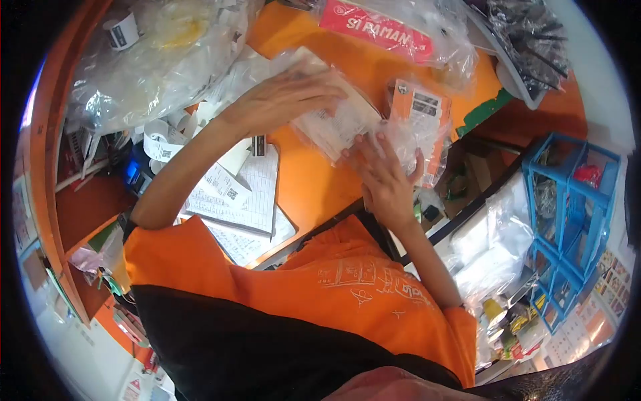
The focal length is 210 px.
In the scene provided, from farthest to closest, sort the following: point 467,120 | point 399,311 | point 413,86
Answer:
1. point 467,120
2. point 413,86
3. point 399,311

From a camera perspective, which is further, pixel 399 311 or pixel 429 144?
pixel 429 144

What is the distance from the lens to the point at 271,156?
39.2 centimetres

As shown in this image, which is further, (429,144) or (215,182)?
(215,182)

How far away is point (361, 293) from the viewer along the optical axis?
223 mm

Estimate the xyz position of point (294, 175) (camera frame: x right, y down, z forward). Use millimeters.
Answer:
(-67, -53, 413)

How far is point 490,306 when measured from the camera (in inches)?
21.57

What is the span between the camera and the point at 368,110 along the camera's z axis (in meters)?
0.297

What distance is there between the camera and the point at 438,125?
0.298m

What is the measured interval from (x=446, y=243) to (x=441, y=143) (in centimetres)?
28.2

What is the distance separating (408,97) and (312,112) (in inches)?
6.25

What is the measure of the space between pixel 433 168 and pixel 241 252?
47.1 cm

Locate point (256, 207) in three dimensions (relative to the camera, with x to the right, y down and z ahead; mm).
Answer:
(-155, 14, 426)

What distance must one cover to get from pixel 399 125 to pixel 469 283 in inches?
20.79

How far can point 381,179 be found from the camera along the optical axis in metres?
0.305

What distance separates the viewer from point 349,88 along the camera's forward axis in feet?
0.934

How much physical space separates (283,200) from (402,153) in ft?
0.867

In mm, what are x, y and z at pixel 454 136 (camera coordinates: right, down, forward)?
(270, -138, 364)

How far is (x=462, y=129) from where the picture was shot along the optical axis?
35.4 cm

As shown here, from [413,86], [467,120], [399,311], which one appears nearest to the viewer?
[399,311]

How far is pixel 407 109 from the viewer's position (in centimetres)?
28.9

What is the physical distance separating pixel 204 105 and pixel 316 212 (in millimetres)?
348
